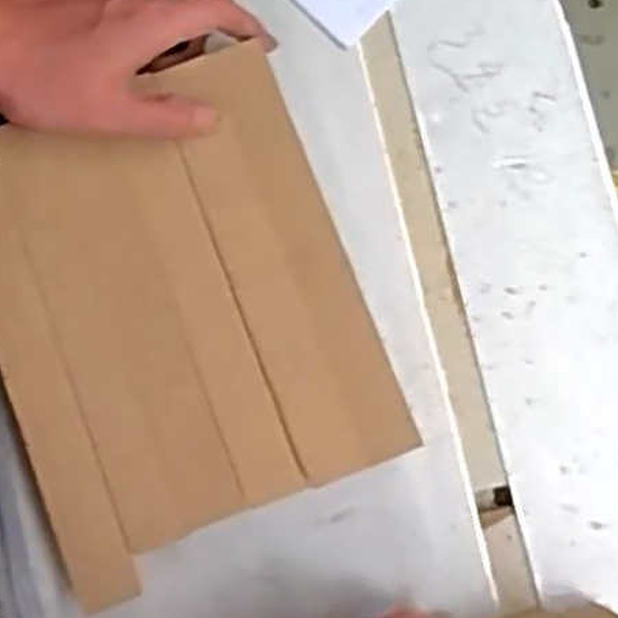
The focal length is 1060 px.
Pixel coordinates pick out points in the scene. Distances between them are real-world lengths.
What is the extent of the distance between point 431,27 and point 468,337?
17.8 cm

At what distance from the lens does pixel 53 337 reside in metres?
0.533

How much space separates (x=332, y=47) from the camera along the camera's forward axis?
59.9 centimetres

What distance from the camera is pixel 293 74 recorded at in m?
0.591

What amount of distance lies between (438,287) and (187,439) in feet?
0.542

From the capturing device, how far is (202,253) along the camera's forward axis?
546mm

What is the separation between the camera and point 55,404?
531 millimetres

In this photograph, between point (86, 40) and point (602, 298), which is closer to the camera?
point (86, 40)

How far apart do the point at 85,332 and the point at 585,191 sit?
0.290 meters

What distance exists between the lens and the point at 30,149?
0.534 meters

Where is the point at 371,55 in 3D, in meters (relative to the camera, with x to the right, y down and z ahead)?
(0.036, -0.145, 0.602)

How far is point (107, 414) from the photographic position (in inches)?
21.02

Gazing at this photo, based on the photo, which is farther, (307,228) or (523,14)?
(523,14)

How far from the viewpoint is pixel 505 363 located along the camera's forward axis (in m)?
0.600

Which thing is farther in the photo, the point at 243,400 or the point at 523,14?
the point at 523,14

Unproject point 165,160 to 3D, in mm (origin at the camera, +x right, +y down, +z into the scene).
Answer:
(-74, -77, 542)

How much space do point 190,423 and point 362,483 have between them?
105 mm

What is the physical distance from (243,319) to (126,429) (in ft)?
0.264

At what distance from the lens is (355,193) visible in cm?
59.2

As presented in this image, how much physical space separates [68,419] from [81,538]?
0.058 meters

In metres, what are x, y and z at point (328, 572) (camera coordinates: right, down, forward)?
(0.009, 0.137, 0.581)
